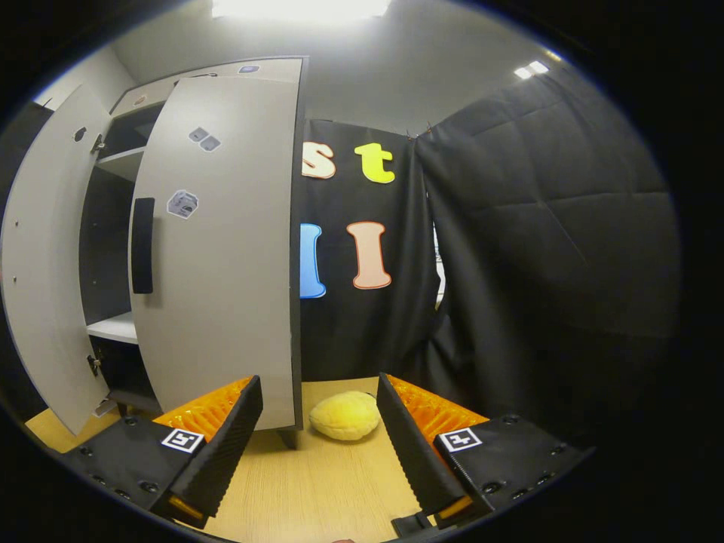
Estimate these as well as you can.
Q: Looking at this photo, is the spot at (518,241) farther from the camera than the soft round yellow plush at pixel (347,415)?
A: yes
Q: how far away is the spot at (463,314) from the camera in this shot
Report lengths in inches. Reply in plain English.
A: The spot at (463,314) sits 21in from the camera.
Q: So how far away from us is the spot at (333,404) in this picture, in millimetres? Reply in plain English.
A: Measured from the camera, the spot at (333,404) is 315mm away.
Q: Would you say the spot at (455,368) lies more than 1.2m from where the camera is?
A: no
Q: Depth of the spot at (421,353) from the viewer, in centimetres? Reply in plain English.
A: Measured from the camera, the spot at (421,353) is 60cm away.
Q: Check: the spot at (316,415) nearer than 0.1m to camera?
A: no
